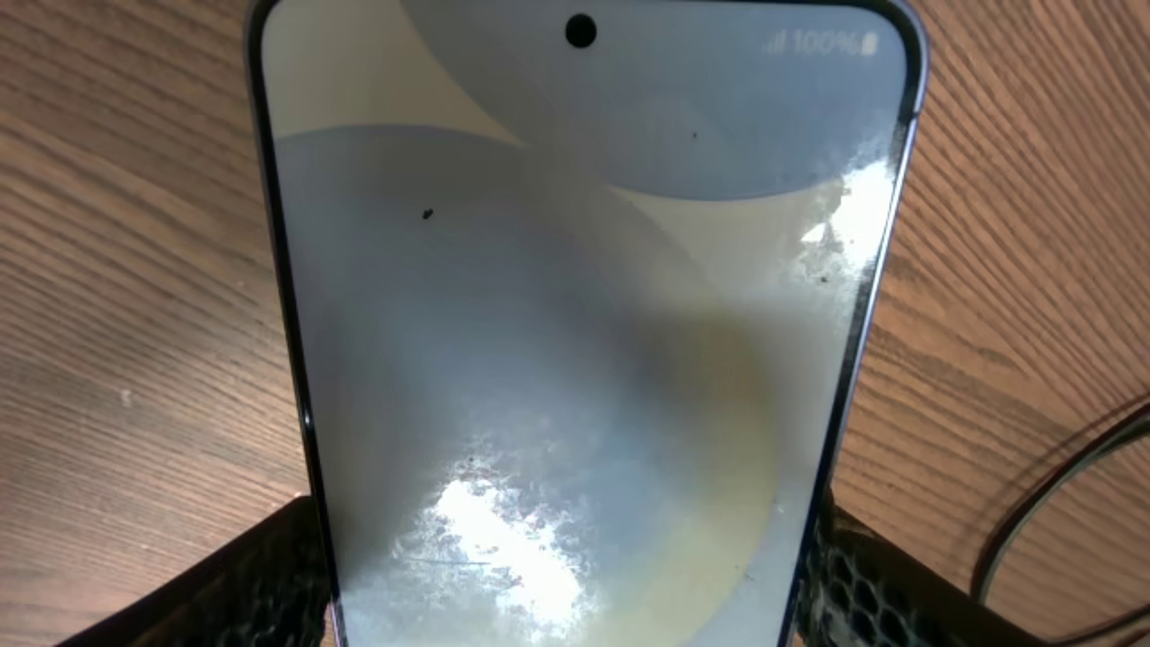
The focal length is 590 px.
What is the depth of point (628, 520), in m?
0.082
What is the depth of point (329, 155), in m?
0.068
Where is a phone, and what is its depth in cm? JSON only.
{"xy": [584, 178], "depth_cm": 6.7}
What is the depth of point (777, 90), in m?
0.064
